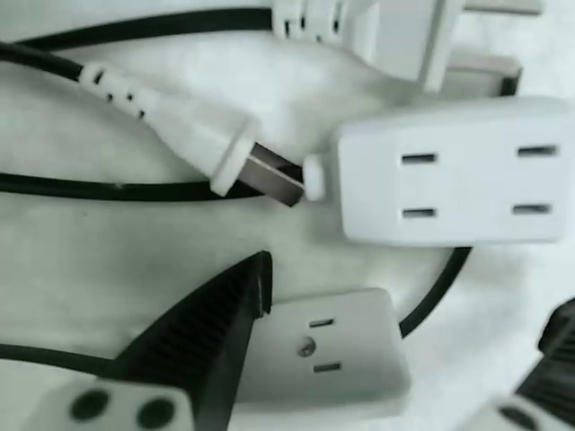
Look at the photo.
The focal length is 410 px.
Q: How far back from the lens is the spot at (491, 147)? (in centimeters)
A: 8 cm.
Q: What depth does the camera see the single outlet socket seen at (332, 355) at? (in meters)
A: 0.10 m.
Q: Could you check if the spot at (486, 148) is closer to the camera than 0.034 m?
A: No.
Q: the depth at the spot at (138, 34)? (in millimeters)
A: 95 mm.
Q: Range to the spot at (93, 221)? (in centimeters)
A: 12 cm.
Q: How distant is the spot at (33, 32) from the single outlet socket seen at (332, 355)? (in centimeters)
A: 11 cm.
